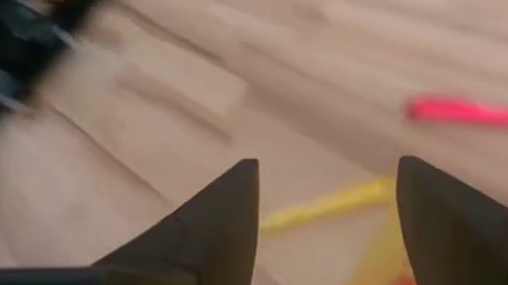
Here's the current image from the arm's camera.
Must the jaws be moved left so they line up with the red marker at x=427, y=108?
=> no
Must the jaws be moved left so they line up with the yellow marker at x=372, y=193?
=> no
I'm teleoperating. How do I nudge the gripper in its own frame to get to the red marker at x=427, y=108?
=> The hand-frame displacement from the fingertips to the red marker at x=427, y=108 is 10.0 cm to the right, 7.5 cm down and 23.4 cm forward.
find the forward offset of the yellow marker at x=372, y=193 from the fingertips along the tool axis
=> That'd be 18.9 cm.
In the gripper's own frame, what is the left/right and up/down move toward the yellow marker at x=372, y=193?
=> The gripper should go 5.2 cm to the right and 12.5 cm down.
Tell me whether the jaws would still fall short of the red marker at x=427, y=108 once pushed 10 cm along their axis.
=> yes
